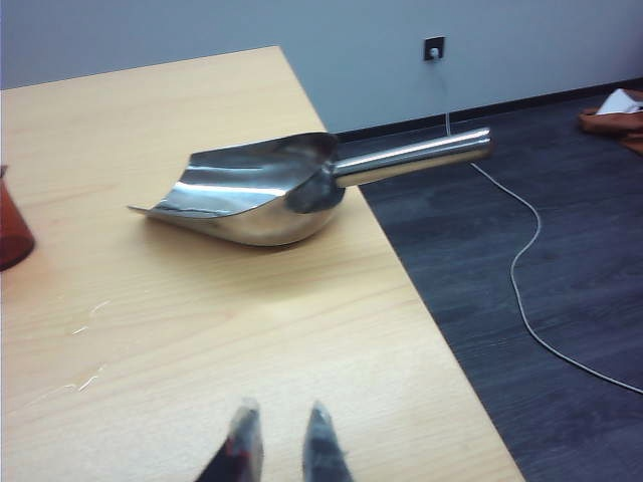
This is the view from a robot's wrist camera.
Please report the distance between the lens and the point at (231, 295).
The point at (231, 295) sits about 29.6 centimetres away.
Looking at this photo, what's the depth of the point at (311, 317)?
It's about 27.5 centimetres away.
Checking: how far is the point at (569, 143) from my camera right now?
Roughly 194.9 centimetres.
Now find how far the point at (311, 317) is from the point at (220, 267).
Estimated: 8.3 centimetres.
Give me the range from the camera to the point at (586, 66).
216.0 centimetres from the camera.
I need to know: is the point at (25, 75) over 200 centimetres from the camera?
no
